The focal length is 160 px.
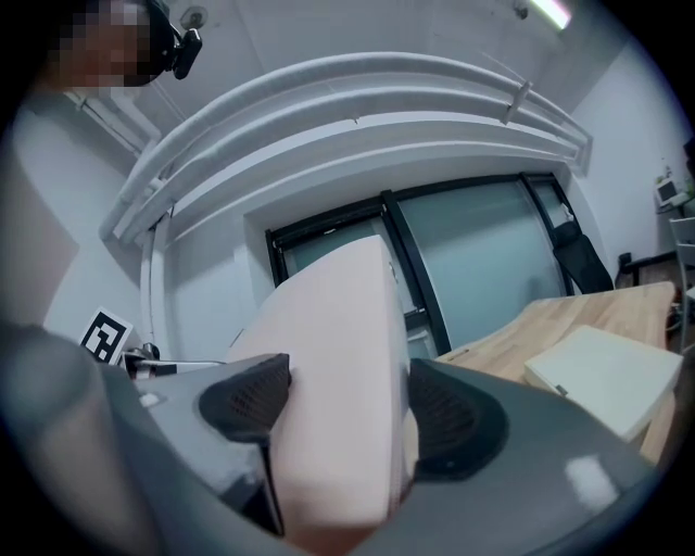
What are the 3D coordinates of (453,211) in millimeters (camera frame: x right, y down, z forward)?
(845, -538, 1153)

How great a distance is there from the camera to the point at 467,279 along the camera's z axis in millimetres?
1055

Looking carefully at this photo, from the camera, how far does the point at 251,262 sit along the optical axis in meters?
0.848

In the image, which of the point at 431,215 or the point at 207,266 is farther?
the point at 431,215

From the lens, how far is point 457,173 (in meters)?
1.063

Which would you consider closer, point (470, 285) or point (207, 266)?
point (207, 266)

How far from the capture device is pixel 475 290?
1037mm

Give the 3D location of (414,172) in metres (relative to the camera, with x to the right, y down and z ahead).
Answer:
(0.444, -0.722, 0.971)

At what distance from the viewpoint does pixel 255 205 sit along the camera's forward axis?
0.878m

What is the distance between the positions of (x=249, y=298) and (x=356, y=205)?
0.931m

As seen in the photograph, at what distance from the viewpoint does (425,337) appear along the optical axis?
100.9 centimetres

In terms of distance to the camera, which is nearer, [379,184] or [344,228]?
[379,184]

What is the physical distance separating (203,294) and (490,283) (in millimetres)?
2003

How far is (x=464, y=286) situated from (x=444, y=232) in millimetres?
423

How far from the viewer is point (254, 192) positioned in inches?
36.25

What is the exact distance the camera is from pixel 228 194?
2.970 ft

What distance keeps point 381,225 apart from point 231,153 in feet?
3.424

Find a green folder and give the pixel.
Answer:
(605, 376)
